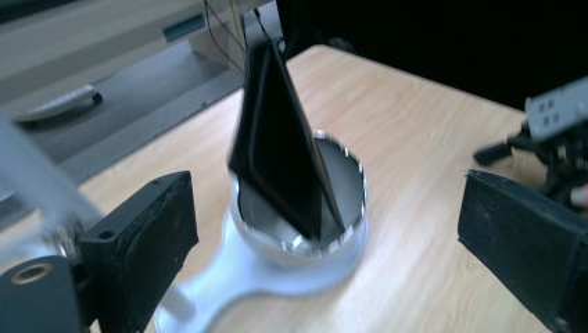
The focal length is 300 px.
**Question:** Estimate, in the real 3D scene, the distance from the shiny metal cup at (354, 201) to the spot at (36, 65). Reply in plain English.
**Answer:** About 126.8 cm apart.

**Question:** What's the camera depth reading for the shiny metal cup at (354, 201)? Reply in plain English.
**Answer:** Approximately 31.5 cm.

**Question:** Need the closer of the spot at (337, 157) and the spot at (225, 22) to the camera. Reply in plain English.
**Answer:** the spot at (337, 157)

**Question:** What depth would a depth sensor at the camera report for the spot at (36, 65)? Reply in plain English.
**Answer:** I'd say 104.3 cm.

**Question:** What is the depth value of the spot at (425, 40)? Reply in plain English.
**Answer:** It's roughly 103.6 cm from the lens.

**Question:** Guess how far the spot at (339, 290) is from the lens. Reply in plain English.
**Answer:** About 30.5 cm from the camera.

